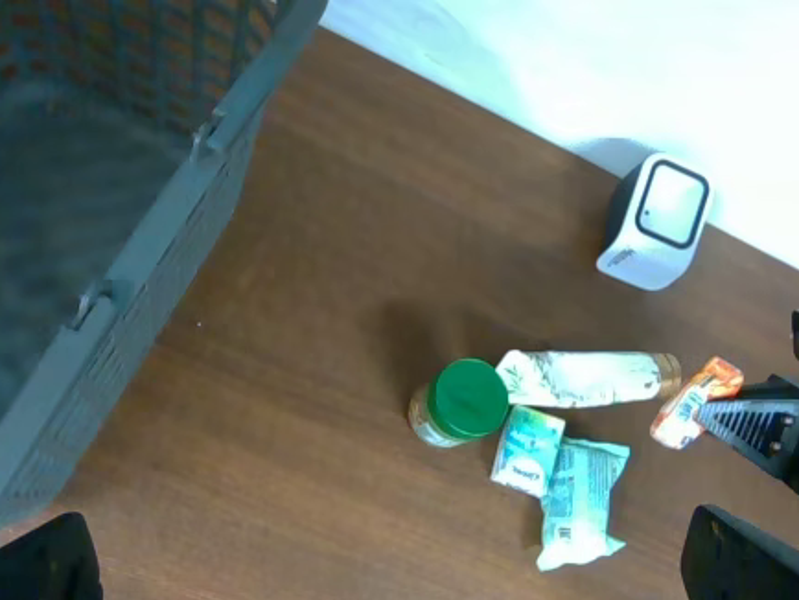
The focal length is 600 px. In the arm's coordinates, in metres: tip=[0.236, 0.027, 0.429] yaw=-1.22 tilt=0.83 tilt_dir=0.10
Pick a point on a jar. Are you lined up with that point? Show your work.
Jar: at (459, 405)
Going straight down, the gripper lands at: (250, 543)
Gap right in the image ≈ 0.157 m
Gap up in the image ≈ 0.111 m
Image right, in the arm's axes = (cos(yaw), sin(yaw)) = (cos(-1.22), sin(-1.22)) = (0.344, -0.939)
Image up, in the arm's axes = (-sin(yaw), cos(yaw)) = (0.939, 0.344)
Move = gap right × image right + gap up × image up = 0.157 × (0.344, -0.939) + 0.111 × (0.939, 0.344) = (0.158, -0.109) m
Target = tip + move = (0.236, 0.027) + (0.158, -0.109) = (0.394, -0.082) m
Length of the move = √(0.158² + (-0.109)²) = 0.192 m
Lined up (within 0.02 m)? 0.192 ≥ 0.02, so no
